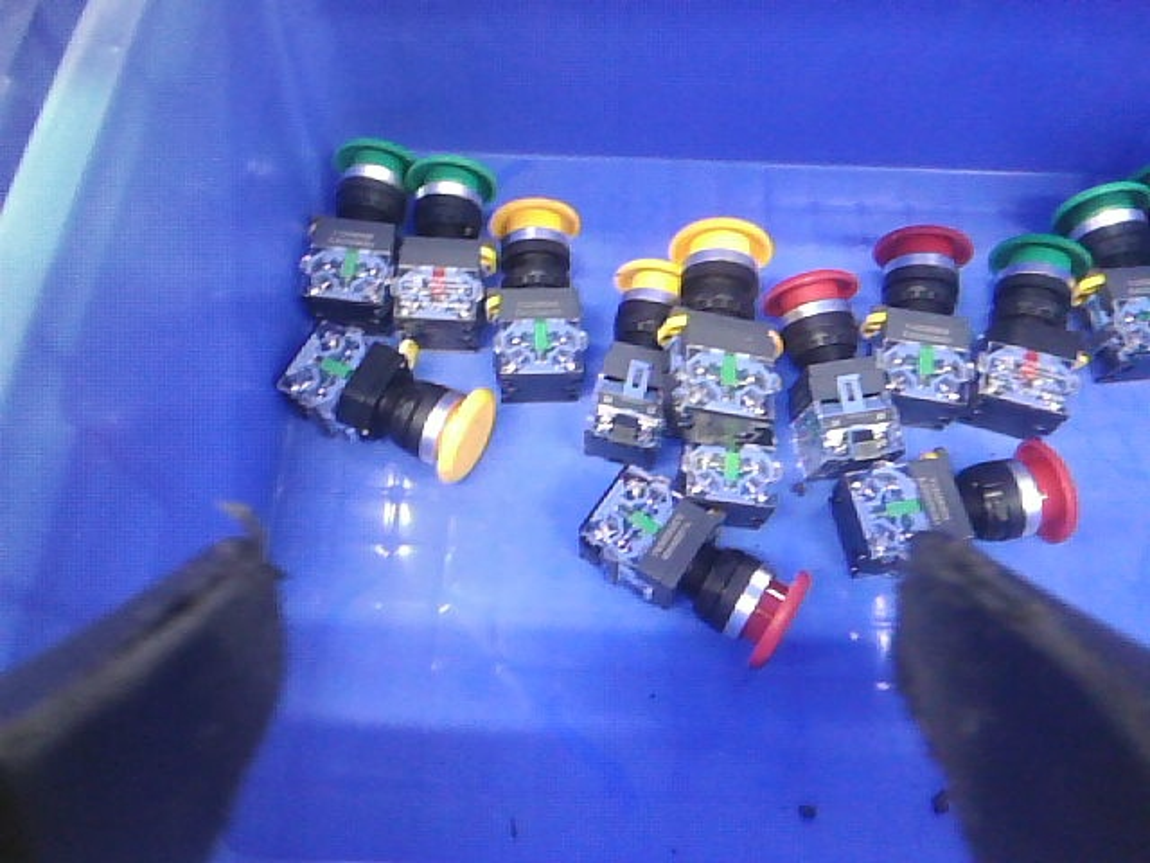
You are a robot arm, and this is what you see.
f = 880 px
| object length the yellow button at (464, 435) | 0.038 meters |
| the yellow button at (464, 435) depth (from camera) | 0.327 meters |
